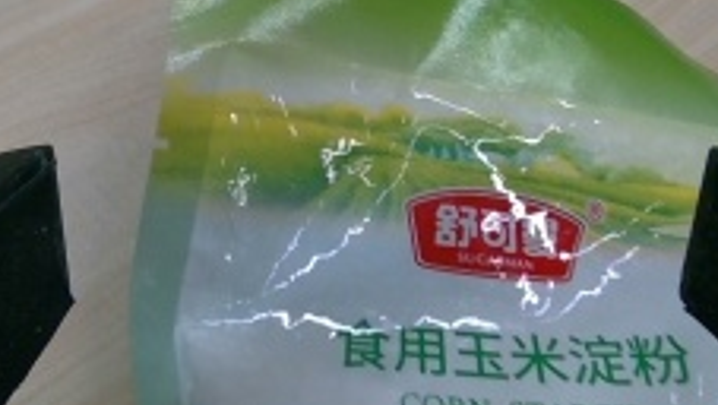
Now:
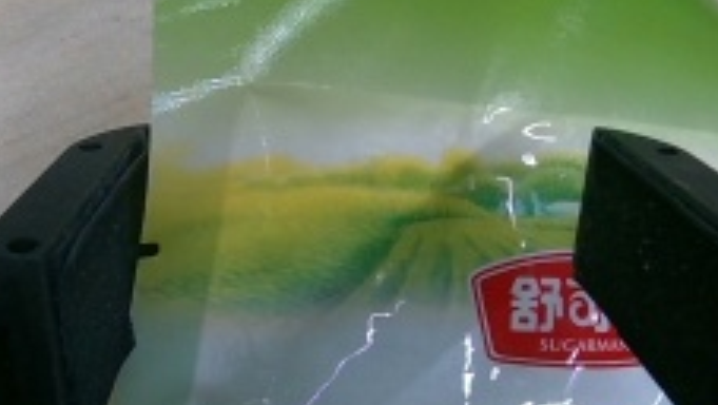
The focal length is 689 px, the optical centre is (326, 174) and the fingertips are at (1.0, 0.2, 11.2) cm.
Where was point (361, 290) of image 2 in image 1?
[316, 200]
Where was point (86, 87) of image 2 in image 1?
[144, 71]
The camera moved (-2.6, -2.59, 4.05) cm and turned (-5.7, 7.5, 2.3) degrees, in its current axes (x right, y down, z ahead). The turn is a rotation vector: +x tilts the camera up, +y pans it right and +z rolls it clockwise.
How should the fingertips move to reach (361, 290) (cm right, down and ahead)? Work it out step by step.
Same point in image 1: (316, 200)
Lens distortion: small
Without the rotation = (316, 200) rotated by (5.7, -7.5, -2.3) degrees = (225, 133)
Parallax in y = 133 − 290 = -157 px
Pixels from centre = 133 − 174 = -41 px
Depth = (focal length × move down − pixels from centre × move ahead) ÷ parallax = (689 × (-2.59) − (-41) × 4.05) ÷ (-157) = (-1784.51 − (-166.05)) ÷ (-157) = -1618.46 ÷ (-157) = 10.3 cm
Right of the camera = (x − centre x) × depth ÷ focal length = (361 − 326) × 10.3 ÷ 689 = 0.5 cm
Down from the camera = (y − centre y) × depth ÷ focal length = (290 − 174) × 10.3 ÷ 689 = 1.7 cm
From the fingertips = (right, down, depth) − fingertips = (0.5, 1.7, 10.3) − (1.0, 0.2, 11.2) = (-0.5, 1.5, -0.9) cm
Between the fingers? maybe
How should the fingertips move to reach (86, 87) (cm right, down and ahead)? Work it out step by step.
Same point in image 1: (144, 71)
Lens distortion: small
Without the rotation = (144, 71) rotated by (5.7, -7.5, -2.3) degrees = (33, 3)
Parallax in y = 3 − 87 = -84 px
Pixels from centre = 3 − 174 = -171 px
Depth = (focal length × move down − pixels from centre × move ahead) ÷ parallax = (689 × (-2.59) − (-171) × 4.05) ÷ (-84) = (-1784.51 − (-692.55)) ÷ (-84) = -1091.96 ÷ (-84) = 13.0 cm
Right of the camera = (x − centre x) × depth ÷ focal length = (86 − 326) × 13.0 ÷ 689 = -4.5 cm
Down from the camera = (y − centre y) × depth ÷ focal length = (87 − 174) × 13.0 ÷ 689 = -1.6 cm
From the fingertips = (right, down, depth) − fingertips = (-4.5, -1.6, 13.0) − (1.0, 0.2, 11.2) = (-5.5, -1.8, 1.8) cm
Between the fingers? no
